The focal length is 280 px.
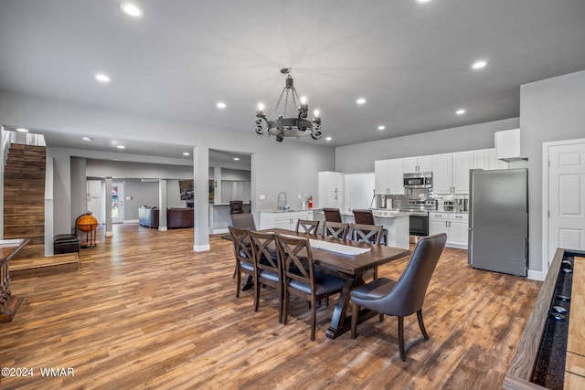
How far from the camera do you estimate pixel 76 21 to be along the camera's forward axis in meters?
2.42

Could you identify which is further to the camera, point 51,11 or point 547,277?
point 51,11

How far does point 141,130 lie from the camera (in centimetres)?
518

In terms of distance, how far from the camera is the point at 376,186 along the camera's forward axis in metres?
7.46

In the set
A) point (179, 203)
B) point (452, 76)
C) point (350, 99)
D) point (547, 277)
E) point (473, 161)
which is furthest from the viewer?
point (179, 203)

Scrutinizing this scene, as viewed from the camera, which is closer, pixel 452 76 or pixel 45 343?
pixel 45 343

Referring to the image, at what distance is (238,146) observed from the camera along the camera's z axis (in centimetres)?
650

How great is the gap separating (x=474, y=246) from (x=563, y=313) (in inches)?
145

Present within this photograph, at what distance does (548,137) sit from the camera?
3.72m

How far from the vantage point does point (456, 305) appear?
10.2ft

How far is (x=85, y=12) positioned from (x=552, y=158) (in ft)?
17.6

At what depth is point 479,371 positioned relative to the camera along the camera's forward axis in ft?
6.47

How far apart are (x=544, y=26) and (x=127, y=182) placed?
45.9 ft

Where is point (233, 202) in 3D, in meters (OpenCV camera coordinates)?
(-1.81, 0.22, 8.54)

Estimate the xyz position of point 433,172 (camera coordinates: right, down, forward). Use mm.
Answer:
(3253, -526, 6422)

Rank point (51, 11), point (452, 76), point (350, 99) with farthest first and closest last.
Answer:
point (350, 99) → point (452, 76) → point (51, 11)

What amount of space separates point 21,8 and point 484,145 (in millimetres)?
7334

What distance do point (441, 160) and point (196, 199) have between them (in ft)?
18.0

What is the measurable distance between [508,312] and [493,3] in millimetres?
2909

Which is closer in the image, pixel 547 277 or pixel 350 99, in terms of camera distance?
pixel 547 277

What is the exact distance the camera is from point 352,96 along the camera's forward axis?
4316 millimetres

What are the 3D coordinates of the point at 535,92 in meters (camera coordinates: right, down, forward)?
(3.30, -1.39, 3.80)

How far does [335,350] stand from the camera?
2.24 metres
